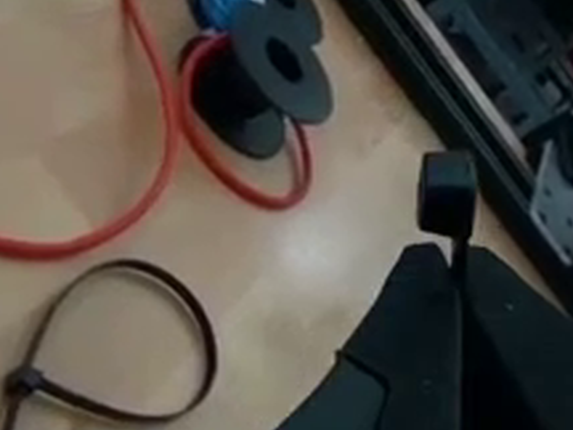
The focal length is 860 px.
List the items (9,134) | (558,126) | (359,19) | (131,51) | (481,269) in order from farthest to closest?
(558,126), (359,19), (131,51), (9,134), (481,269)

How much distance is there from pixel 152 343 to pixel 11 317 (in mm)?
51

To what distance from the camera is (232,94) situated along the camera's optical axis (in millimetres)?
379

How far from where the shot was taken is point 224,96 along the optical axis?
0.380m

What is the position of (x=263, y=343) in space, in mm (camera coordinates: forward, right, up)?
(334, -8, -48)

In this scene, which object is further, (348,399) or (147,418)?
(147,418)

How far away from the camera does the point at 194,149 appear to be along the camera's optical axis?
36.5 centimetres

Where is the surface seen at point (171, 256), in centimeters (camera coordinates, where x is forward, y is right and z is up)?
(31.9, -4.1, -1.4)

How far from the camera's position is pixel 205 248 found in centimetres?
33.7

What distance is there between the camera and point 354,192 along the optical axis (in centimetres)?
45.7

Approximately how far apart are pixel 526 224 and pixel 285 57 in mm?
274

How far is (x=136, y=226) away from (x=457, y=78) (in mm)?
402

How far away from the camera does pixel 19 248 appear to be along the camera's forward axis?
10.38 inches

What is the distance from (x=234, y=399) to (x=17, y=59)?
0.465 feet

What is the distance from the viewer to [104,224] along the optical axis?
0.301 meters

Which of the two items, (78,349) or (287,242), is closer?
(78,349)

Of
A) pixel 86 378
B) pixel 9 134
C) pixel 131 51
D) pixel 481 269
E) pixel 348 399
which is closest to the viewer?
pixel 348 399

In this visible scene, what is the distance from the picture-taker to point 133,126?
13.51 inches

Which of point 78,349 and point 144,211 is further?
point 144,211

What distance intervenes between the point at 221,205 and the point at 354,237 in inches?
3.73

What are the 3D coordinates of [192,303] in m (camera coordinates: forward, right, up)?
(0.313, -0.032, -0.031)

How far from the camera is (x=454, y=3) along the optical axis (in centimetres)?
269.5

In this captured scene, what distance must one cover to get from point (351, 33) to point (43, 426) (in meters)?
0.395
